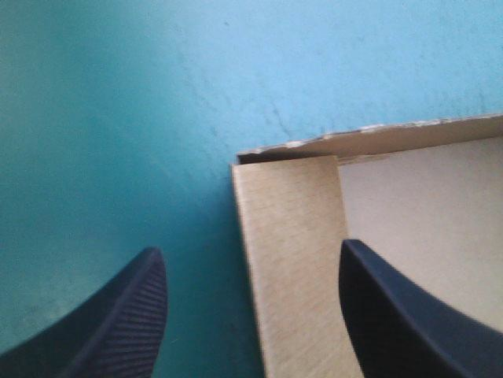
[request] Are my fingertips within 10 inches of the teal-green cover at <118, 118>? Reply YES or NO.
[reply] YES
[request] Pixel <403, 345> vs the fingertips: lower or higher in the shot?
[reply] lower
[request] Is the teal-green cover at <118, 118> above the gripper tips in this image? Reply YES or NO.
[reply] YES
